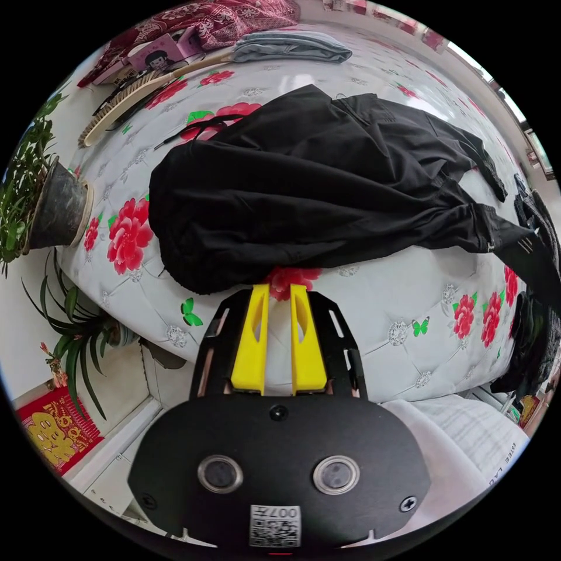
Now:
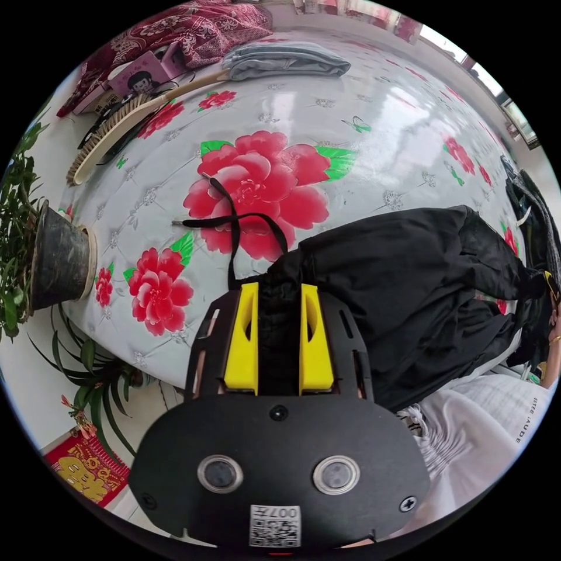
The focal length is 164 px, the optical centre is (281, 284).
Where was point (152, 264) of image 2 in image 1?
[130, 212]
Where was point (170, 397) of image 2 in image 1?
[149, 365]
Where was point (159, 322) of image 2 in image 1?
[124, 262]
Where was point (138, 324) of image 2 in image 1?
[109, 264]
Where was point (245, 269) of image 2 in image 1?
hidden
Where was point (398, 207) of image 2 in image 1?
hidden
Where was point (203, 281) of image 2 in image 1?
hidden
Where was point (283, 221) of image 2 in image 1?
hidden
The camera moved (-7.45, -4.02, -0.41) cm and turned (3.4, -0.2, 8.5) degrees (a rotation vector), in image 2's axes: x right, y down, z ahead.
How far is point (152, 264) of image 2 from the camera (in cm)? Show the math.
Same point in image 1: (130, 212)
Lens distortion: too large to triangulate
Depth by eye ≈ 19.2 cm
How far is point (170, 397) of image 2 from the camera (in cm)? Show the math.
Same point in image 1: (149, 365)
Lens distortion: too large to triangulate
Depth by eye ≈ 107.8 cm
